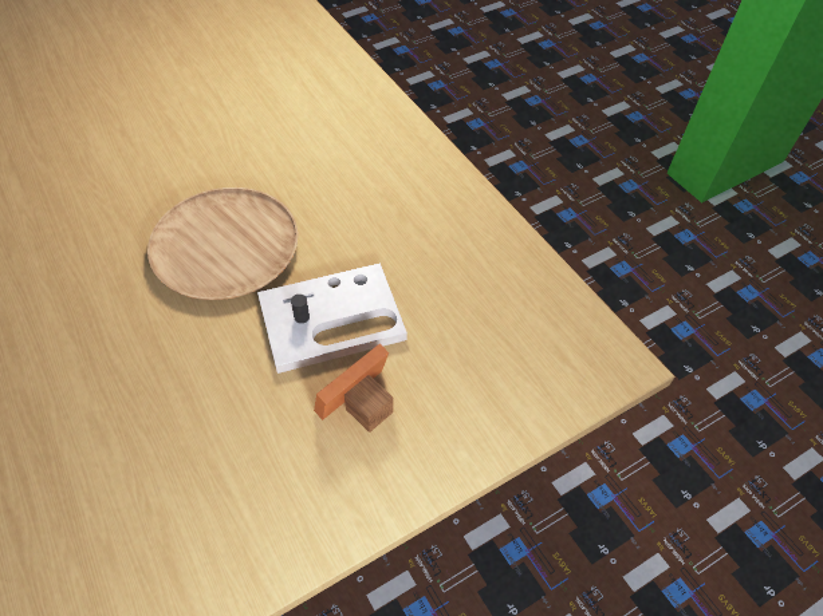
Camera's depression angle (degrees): 54
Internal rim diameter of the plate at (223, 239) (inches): 10
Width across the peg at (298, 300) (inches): 1
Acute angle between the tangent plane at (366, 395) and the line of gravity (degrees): 90
